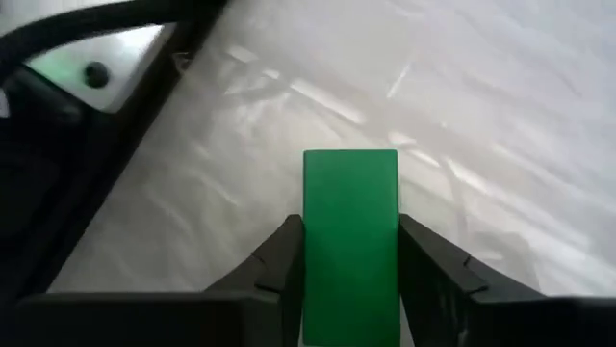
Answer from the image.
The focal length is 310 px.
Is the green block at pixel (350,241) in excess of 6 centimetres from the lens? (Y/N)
Y
